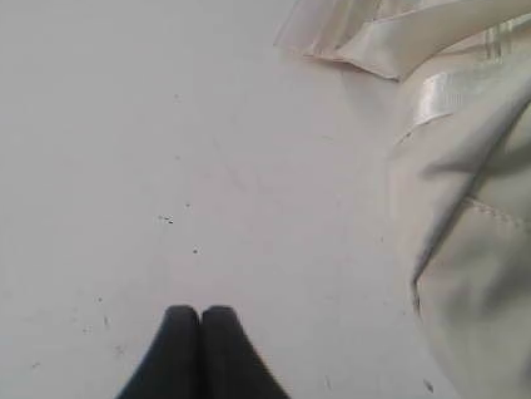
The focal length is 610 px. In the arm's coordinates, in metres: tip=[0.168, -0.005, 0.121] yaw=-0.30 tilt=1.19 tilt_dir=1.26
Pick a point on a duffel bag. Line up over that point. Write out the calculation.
Duffel bag: at (506, 239)
Where the gripper would land: below the picture
Offset right in the picture ≈ 0.115 m
Offset up in the picture ≈ 0.089 m
Picture right, in the arm's axes = (cos(yaw), sin(yaw)) = (cos(-0.30), sin(-0.30)) = (0.955, -0.296)
Picture up, in the arm's axes = (-sin(yaw), cos(yaw)) = (0.296, 0.955)
Move = offset right * picture right + offset up * picture up = 0.115 * (0.955, -0.296) + 0.089 * (0.296, 0.955) = (0.136, 0.051) m
New position = tip + move = (0.168, -0.005) + (0.136, 0.051) = (0.304, 0.046) m
Distance to move = sqrt(0.136^2 + 0.051^2) = 0.145 m
Lined up already (within 0.02 m)? 0.145 >= 0.02, so no
